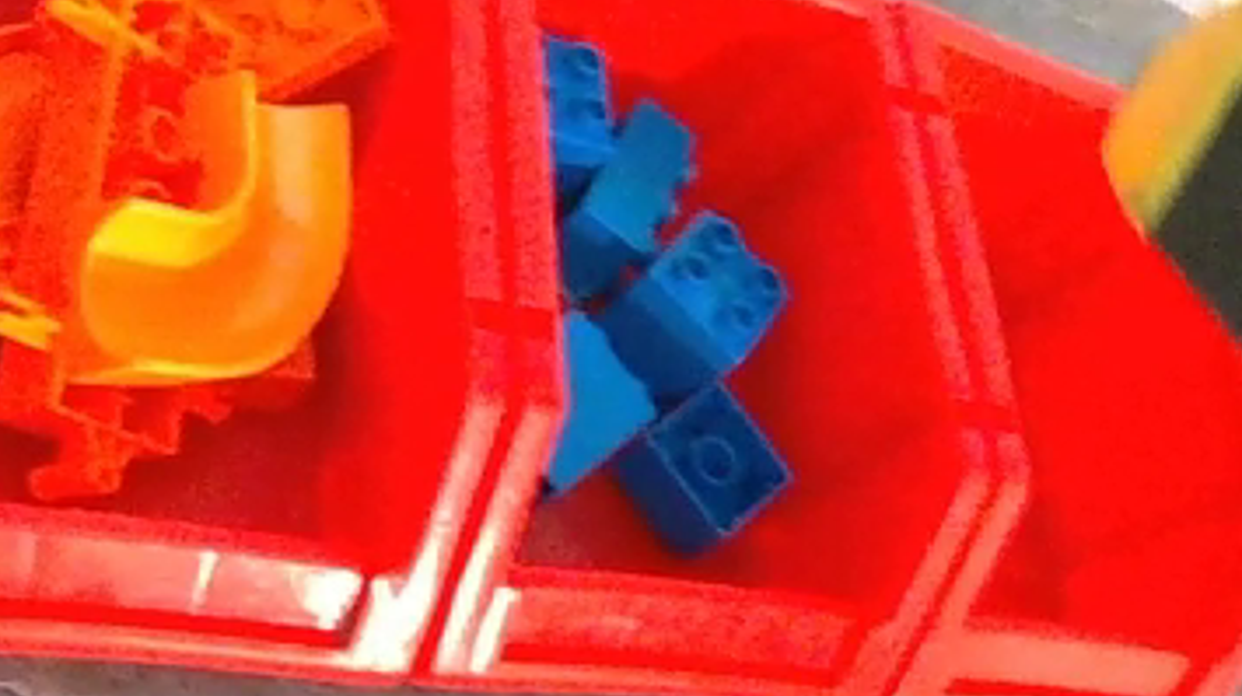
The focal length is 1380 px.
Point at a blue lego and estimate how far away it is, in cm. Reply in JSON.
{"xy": [701, 473], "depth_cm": 33.7}
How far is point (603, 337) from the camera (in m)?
0.325
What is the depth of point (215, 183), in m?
0.274
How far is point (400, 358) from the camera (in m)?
0.276
